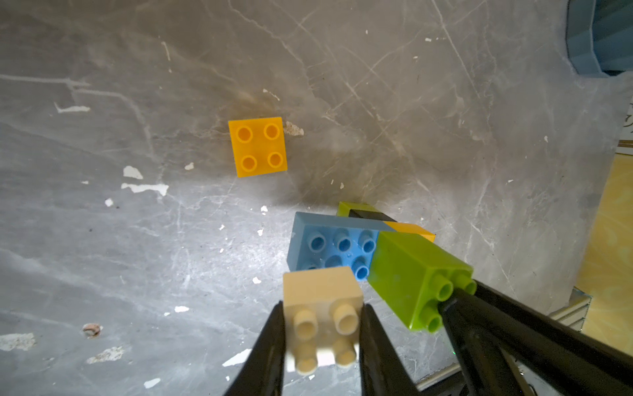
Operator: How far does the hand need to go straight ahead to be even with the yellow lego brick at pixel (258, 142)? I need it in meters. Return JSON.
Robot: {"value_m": 0.071}
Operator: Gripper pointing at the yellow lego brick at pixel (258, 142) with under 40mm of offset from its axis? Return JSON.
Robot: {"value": false}
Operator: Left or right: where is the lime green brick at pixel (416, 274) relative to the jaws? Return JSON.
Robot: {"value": "right"}
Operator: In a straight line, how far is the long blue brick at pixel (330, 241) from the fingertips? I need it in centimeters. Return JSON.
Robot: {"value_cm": 3.7}
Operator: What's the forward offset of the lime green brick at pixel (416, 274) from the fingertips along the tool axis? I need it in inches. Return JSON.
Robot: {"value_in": 0.5}
